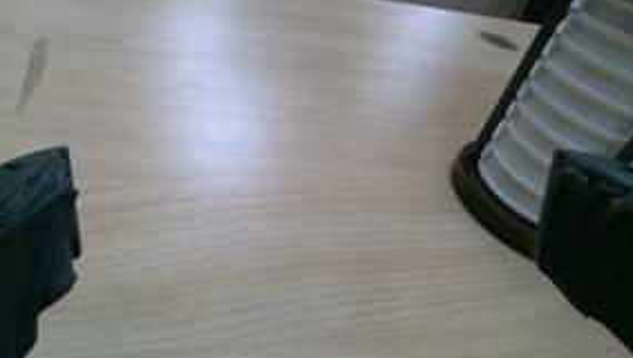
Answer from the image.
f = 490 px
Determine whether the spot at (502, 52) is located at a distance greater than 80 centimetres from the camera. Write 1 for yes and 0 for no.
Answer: 0
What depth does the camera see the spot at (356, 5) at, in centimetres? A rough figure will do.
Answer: 54 centimetres.
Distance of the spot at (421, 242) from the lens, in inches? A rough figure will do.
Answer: 10 inches.
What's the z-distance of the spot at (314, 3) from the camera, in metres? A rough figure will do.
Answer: 0.51 metres.
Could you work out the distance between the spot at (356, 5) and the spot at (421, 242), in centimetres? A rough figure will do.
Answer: 37 centimetres.
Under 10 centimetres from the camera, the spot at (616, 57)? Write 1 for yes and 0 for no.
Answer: 0
